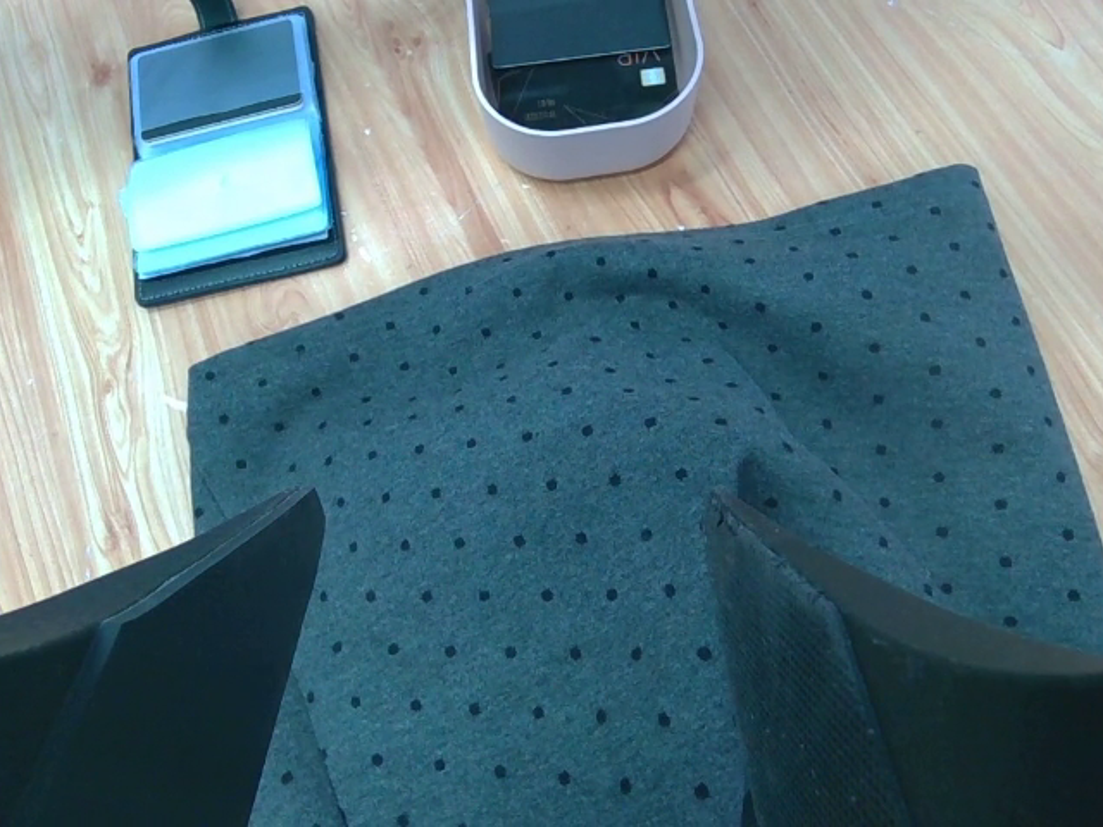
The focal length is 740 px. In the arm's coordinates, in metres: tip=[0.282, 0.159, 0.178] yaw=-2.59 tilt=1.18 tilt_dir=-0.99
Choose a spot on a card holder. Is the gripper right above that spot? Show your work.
Card holder: pixel (312, 254)
Spot straight below the gripper: (536, 565)
Error right in the picture ~ -0.110 m
Error up in the picture ~ 0.151 m
Picture right, in the arm's axes = (cos(yaw), sin(yaw)) = (cos(-2.59), sin(-2.59)) = (-0.852, -0.524)
Picture up, in the arm's axes = (-sin(yaw), cos(yaw)) = (0.524, -0.852)
Move = error right * picture right + error up * picture up = -0.110 * (-0.852, -0.524) + 0.151 * (0.524, -0.852) = (0.173, -0.071) m
Goal = tip + move = (0.282, 0.159) + (0.173, -0.071) = (0.455, 0.088) m
Distance to move = sqrt(0.173**2 + (-0.071)**2) = 0.187 m
Lined up (within 0.02 m)? 0.187 >= 0.02, so no
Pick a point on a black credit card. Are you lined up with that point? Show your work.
Black credit card: pixel (597, 90)
Spot straight below the gripper: (536, 565)
Error right in the picture ~ 0.027 m
Error up in the picture ~ 0.224 m
Picture right, in the arm's axes = (cos(yaw), sin(yaw)) = (cos(-2.59), sin(-2.59)) = (-0.852, -0.524)
Picture up, in the arm's axes = (-sin(yaw), cos(yaw)) = (0.524, -0.852)
Move = error right * picture right + error up * picture up = 0.027 * (-0.852, -0.524) + 0.224 * (0.524, -0.852) = (0.094, -0.205) m
Goal = tip + move = (0.282, 0.159) + (0.094, -0.205) = (0.376, -0.046) m
Distance to move = sqrt(0.094**2 + (-0.205)**2) = 0.226 m
Lined up (within 0.02 m)? 0.226 >= 0.02, so no
